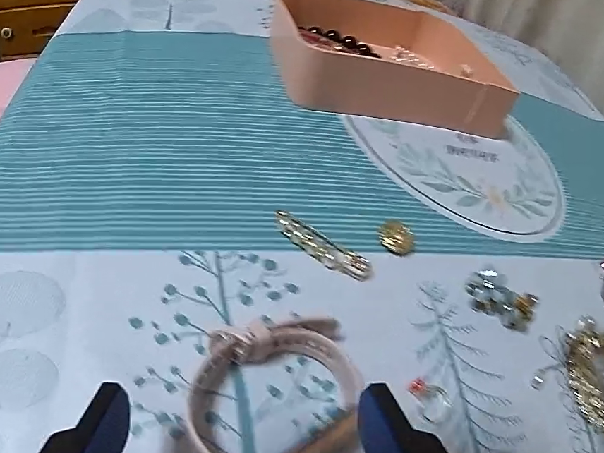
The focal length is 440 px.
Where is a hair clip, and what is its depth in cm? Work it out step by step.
Location: (322, 245)
Edge pixels: (275, 221), (369, 277)
Size in the image = sqrt((369 - 275)^2 + (277 - 221)^2) = 109 px
True size ≈ 5.3 cm
Distance from the camera = focal length * true size / size in the image = 440 * 5.3 / 109 = 21.4 cm
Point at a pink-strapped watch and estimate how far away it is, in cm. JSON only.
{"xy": [273, 396], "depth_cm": 16.5}
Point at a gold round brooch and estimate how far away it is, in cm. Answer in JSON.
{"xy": [396, 236], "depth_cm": 21.4}
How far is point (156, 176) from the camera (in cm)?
22.1
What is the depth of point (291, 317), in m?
0.185
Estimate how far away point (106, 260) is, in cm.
18.9
